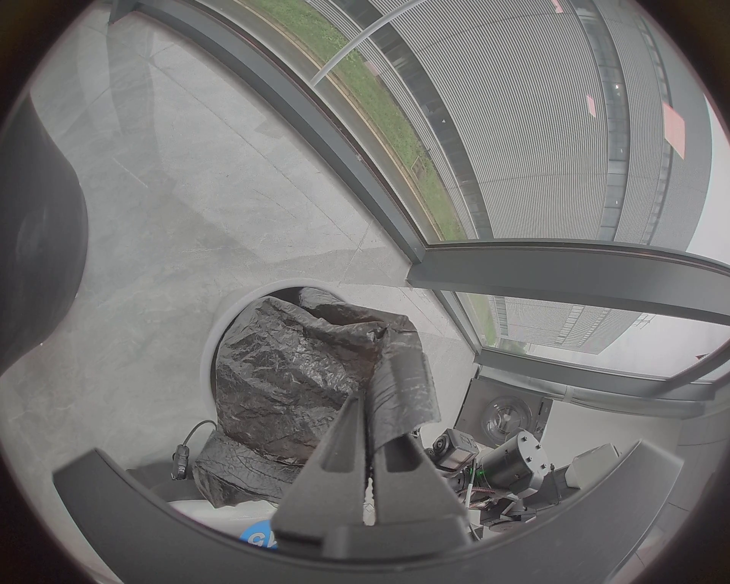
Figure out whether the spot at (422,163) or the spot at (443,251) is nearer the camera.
spot at (422,163)
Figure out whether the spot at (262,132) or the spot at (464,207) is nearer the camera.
spot at (262,132)
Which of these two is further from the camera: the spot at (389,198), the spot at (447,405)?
spot at (447,405)
